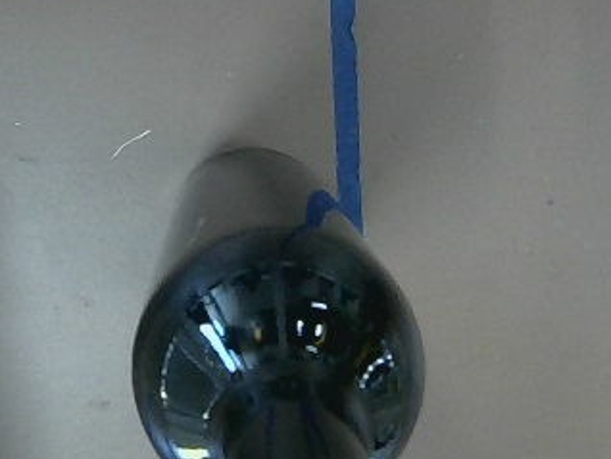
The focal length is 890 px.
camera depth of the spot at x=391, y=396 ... 20.8 cm
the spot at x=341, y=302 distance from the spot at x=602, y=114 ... 20.5 cm
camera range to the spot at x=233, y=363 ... 19.5 cm
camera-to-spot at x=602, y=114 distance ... 36.6 cm
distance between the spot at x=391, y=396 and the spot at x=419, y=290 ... 17.2 cm
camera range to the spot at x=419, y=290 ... 37.7 cm
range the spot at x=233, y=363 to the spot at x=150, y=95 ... 17.9 cm
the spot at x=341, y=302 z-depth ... 20.7 cm
